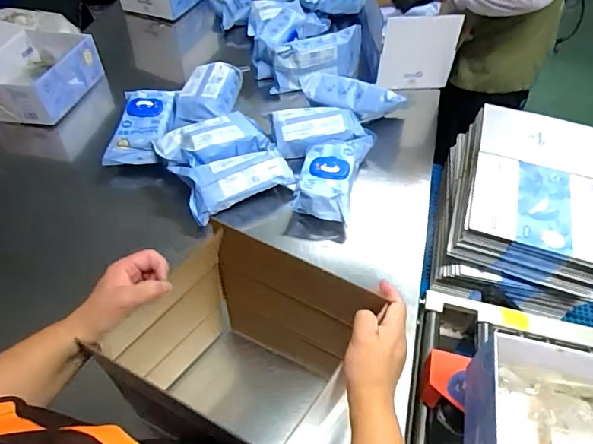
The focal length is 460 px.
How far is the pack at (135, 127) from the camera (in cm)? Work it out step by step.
Endpoints: (102, 164), (177, 92)
Real size: about 24.0 cm
Apparent size = sqrt((177 - 102)^2 + (164 - 92)^2) = 104 px
Depth = focal length * real size / apparent size = 460 * 24.0 / 104 = 106.2 cm
